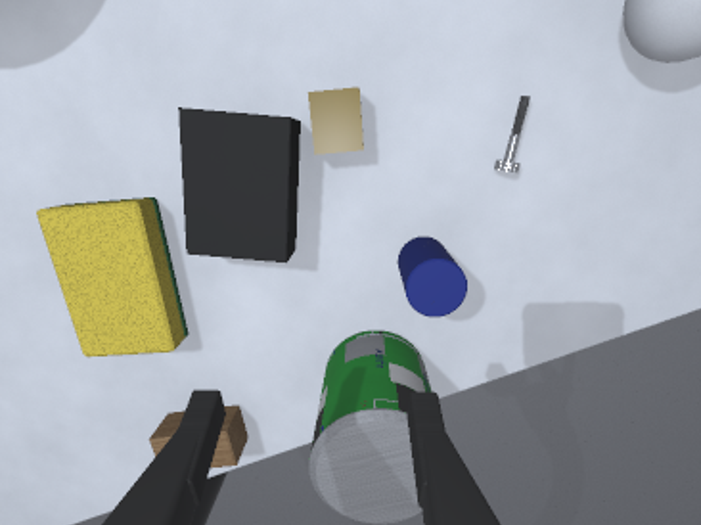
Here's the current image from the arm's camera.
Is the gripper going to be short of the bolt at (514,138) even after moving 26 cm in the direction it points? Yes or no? no
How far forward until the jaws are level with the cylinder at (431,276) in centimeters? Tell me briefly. Close to 10.4 cm.
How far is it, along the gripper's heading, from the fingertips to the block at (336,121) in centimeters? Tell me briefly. The block at (336,121): 16.7 cm.
